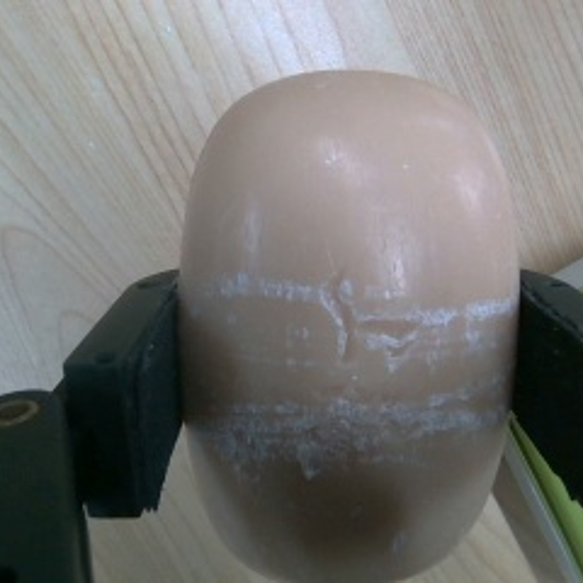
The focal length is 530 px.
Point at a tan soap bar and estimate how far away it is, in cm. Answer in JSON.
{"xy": [348, 273], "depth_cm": 7.3}
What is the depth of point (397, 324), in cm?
7.4
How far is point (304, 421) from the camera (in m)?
0.078
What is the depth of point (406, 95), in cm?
7.8
